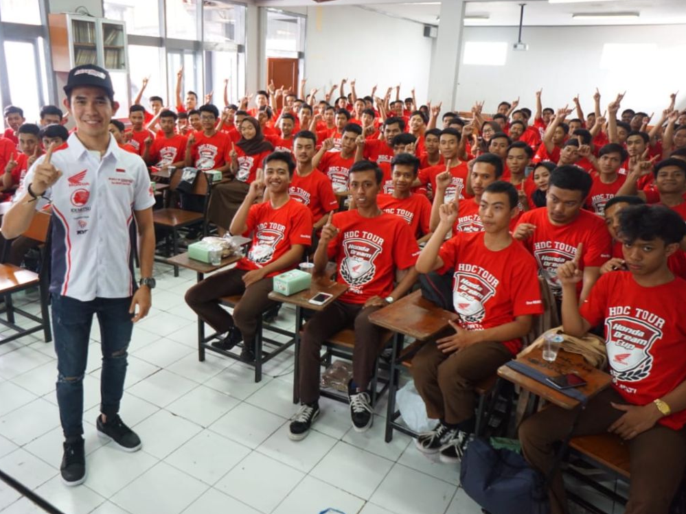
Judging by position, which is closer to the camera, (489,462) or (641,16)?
(489,462)

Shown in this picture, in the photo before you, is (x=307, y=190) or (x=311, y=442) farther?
(x=307, y=190)

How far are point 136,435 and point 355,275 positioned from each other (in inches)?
56.6

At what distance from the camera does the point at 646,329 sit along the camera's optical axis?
213cm

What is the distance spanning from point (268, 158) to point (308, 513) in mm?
2089

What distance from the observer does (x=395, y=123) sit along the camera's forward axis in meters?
5.70

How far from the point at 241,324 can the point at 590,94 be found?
51.7 feet

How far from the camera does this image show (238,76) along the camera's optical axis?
10.7 meters

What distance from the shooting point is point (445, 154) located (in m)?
4.60

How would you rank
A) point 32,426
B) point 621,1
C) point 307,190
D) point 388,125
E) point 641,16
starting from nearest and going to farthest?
1. point 32,426
2. point 307,190
3. point 388,125
4. point 621,1
5. point 641,16

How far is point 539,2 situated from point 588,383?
10259 millimetres

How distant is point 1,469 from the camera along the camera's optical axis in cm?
231

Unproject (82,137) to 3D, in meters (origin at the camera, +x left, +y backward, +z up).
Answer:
(1.05, -2.02, 0.48)

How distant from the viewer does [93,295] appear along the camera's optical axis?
6.87 feet

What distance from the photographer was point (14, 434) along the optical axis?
254cm

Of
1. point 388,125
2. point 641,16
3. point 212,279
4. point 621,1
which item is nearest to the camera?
point 212,279

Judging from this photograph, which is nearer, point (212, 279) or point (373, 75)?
point (212, 279)

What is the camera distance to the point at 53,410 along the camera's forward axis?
2741 millimetres

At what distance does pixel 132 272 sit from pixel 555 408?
6.20 ft

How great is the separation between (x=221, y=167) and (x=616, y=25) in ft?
44.6

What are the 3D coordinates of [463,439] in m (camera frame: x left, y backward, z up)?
(-0.59, -2.55, -0.89)

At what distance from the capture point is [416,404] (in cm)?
271

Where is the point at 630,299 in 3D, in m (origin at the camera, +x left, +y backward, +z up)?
(-1.18, -2.18, -0.18)
